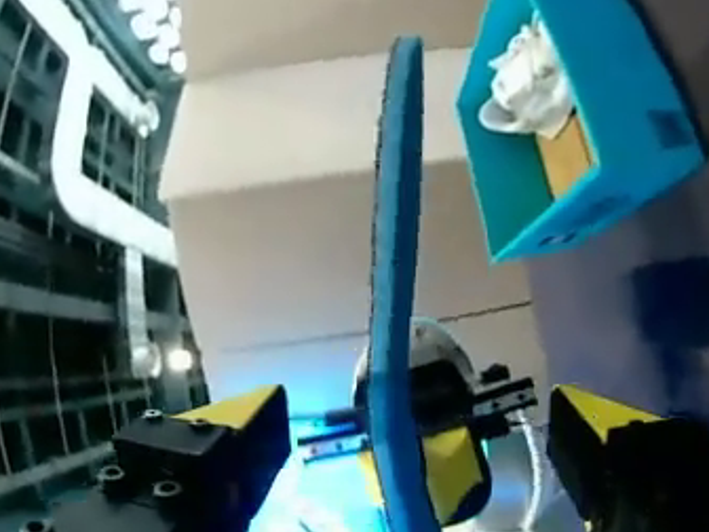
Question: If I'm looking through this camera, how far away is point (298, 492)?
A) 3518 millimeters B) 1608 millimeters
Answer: B) 1608 millimeters

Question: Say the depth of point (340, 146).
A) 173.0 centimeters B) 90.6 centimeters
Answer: A) 173.0 centimeters

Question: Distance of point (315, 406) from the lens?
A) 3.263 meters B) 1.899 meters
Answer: B) 1.899 meters

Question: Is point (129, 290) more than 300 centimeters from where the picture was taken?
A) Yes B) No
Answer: A) Yes

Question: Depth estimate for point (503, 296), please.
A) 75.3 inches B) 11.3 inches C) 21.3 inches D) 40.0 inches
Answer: A) 75.3 inches

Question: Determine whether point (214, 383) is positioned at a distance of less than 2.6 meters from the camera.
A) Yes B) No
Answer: A) Yes

